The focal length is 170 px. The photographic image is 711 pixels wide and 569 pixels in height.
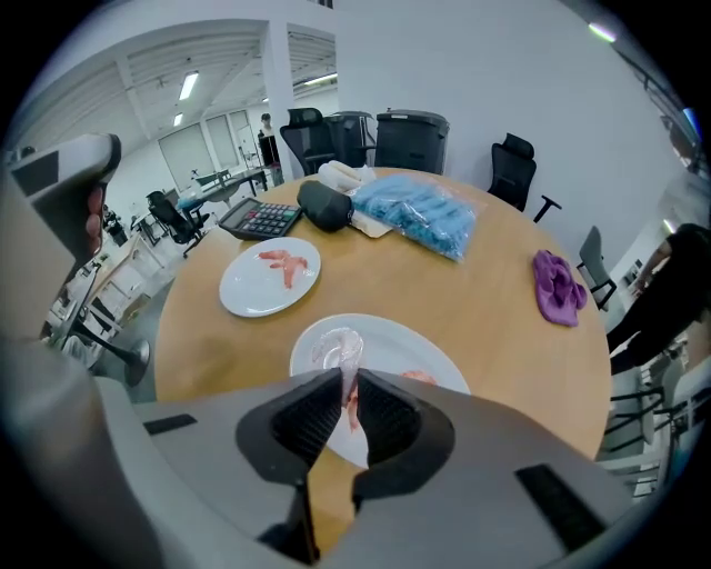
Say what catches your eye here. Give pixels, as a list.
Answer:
- pale shrimp [349, 350]

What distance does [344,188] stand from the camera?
15.30 inches

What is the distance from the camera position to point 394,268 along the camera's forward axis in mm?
235

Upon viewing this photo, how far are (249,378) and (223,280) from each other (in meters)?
0.152

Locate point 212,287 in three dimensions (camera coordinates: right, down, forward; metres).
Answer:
(-0.221, -0.001, 0.224)

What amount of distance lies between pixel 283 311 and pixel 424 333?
0.165 m

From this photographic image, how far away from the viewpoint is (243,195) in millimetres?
1932

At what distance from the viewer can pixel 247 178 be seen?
1.538 meters

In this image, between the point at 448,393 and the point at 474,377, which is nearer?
the point at 448,393

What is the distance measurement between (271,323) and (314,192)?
0.767ft

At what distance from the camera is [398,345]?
0.158 metres

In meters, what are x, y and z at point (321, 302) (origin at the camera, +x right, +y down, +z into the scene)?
(-0.036, 0.018, 0.202)

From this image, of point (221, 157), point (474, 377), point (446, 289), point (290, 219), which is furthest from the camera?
point (221, 157)

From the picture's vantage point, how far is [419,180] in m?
0.348

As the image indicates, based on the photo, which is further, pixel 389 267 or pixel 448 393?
pixel 389 267

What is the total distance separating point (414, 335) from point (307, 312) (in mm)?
122

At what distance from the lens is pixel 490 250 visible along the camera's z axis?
0.857 feet

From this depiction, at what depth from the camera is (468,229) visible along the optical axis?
0.877 ft
